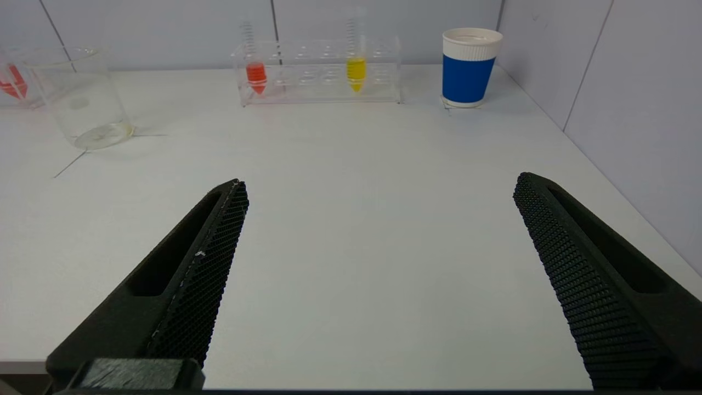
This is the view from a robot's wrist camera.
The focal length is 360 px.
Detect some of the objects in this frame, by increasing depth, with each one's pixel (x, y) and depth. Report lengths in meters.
- clear beaker: [77, 88], 0.397 m
- blue paper cup: [469, 54], 0.451 m
- tube with yellow liquid: [356, 61], 0.495 m
- tube with red liquid: [256, 77], 0.515 m
- clear test tube rack: [308, 71], 0.644 m

